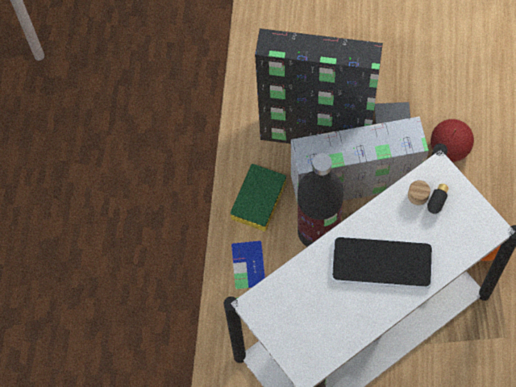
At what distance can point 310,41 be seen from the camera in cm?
187.8

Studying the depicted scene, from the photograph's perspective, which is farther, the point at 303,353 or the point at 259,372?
the point at 259,372

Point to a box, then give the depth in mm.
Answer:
(314,84), 1934 mm

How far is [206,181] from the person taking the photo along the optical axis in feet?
10.104

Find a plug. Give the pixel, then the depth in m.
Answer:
(438, 199), 1.754 m

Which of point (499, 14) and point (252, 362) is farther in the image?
point (499, 14)

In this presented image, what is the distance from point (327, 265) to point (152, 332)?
4.142 feet

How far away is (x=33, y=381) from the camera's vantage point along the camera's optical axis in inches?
113.70

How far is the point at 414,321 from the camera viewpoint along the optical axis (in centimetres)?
201.7

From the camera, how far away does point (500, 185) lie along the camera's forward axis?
6.962 ft

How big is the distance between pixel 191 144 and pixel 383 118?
1.113 metres

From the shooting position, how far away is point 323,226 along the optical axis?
1.978 m

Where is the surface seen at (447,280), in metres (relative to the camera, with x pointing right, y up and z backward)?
(0.279, -0.128, -1.729)

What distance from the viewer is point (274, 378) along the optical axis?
198.6cm

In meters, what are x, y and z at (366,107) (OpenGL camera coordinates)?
(0.184, 0.145, -1.983)

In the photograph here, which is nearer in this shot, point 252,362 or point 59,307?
point 252,362

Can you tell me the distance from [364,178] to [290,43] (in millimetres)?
301

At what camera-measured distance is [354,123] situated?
2.047m

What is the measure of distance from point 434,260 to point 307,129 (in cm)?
45.0
